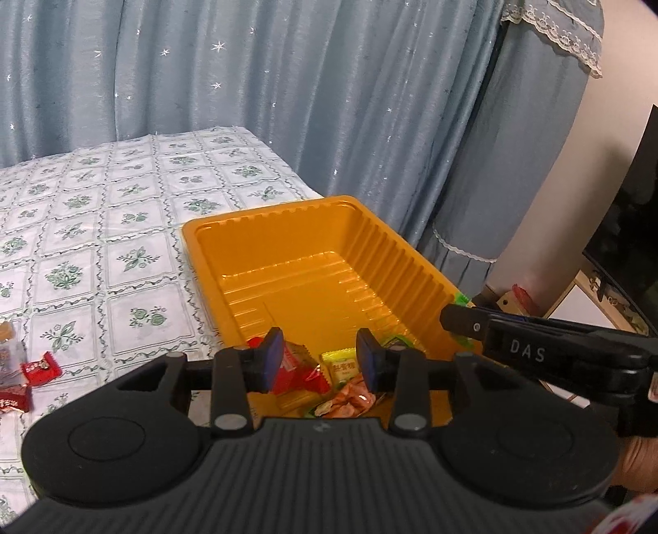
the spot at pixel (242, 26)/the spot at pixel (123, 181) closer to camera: the spot at pixel (123, 181)
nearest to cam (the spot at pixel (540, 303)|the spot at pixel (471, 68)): the spot at pixel (471, 68)
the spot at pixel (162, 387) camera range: 7.0 cm
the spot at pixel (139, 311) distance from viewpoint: 26.5 cm
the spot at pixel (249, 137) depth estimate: 66.0 cm
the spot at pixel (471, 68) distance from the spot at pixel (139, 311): 128.3 cm
